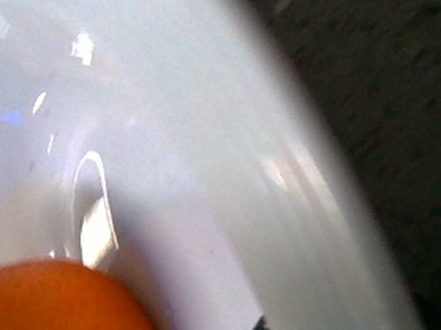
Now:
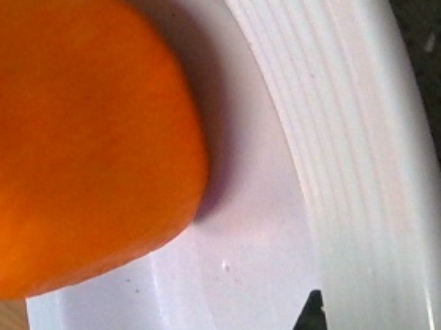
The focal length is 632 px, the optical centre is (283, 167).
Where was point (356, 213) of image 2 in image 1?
moved
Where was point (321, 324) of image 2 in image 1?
on the gripper
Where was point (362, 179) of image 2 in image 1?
moved
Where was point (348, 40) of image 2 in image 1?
moved
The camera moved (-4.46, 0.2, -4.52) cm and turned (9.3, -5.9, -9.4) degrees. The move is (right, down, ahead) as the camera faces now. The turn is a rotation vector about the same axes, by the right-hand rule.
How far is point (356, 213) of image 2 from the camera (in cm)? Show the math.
Same point in image 1: it moved, so can't triangulate
Depth ≈ 7.1 cm
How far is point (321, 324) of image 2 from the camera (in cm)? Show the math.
Same point in image 1: it moves with the camera, so can't triangulate
Depth ≈ 8.9 cm
